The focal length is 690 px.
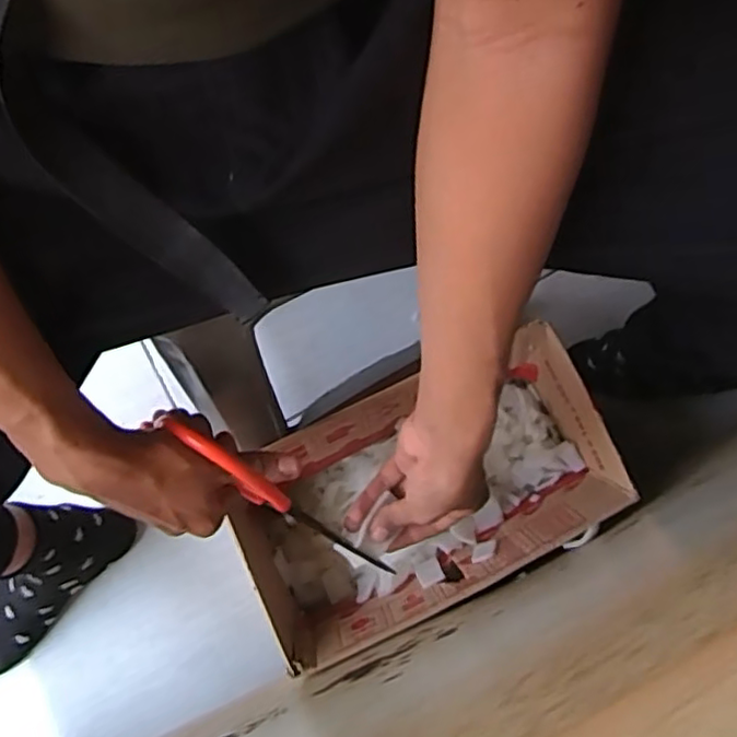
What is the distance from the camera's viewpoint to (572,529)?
54.8 centimetres

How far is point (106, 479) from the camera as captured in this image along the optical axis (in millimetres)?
380

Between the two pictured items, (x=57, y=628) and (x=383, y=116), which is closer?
(x=383, y=116)

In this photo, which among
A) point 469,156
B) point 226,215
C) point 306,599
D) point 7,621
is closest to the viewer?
point 469,156

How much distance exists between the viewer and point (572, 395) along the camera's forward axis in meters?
0.598

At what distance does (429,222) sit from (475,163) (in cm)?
4.8

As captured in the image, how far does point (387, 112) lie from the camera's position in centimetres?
32.1

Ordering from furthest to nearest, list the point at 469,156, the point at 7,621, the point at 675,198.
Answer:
the point at 7,621 > the point at 675,198 > the point at 469,156

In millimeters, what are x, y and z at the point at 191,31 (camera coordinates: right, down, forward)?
(-69, -132, 271)

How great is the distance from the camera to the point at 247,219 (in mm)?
334

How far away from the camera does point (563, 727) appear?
158mm

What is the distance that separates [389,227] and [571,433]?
1.111 ft

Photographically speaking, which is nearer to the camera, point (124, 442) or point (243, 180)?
point (243, 180)

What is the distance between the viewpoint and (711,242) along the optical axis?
0.366m

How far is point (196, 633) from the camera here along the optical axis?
76.6cm

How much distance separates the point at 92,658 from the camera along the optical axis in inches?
30.25

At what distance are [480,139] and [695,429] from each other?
678 millimetres

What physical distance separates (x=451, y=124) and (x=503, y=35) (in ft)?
0.146

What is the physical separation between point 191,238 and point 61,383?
10.5 cm

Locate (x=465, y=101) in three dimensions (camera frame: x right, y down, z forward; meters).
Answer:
(0.040, -0.111, 0.288)

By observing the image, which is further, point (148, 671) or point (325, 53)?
point (148, 671)

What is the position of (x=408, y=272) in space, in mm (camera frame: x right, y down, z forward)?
(48, -116, 841)

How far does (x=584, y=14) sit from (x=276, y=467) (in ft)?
1.013
